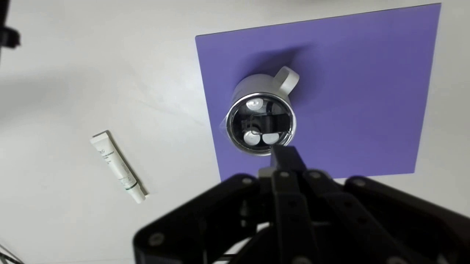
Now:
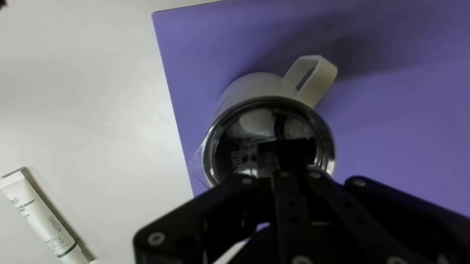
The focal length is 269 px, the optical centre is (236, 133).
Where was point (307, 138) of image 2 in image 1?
[284, 113]
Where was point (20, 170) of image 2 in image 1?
[105, 132]
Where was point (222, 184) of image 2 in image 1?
on the gripper
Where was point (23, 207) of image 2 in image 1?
[107, 156]
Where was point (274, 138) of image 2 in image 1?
[266, 113]
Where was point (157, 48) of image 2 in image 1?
[197, 57]
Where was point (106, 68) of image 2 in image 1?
[164, 69]
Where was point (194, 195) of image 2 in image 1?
[216, 152]
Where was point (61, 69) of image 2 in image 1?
[136, 69]
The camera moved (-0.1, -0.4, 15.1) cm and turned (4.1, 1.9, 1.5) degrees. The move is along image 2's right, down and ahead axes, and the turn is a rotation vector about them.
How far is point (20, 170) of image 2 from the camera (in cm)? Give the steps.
Same point in image 1: (105, 132)
Lens distortion: small
With the camera's turn undone = (105, 132) rotated by (-4.1, -1.9, -1.5) degrees = (94, 155)
Parallax in x = 94 - 20 = 74 px
Pixels from centre = 94 - 236 = -142 px
Depth = (focal length * move right - pixels from centre * move ahead) / parallax = (269 * (-0.1) - (-142) * 15.1) / 74 = (-26.9 - (-2144.2)) / 74 = 2117.3 / 74 = 28.6 cm
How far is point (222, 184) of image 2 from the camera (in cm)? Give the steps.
Same point in image 1: it moves with the camera, so can't triangulate
Depth: about 11.8 cm
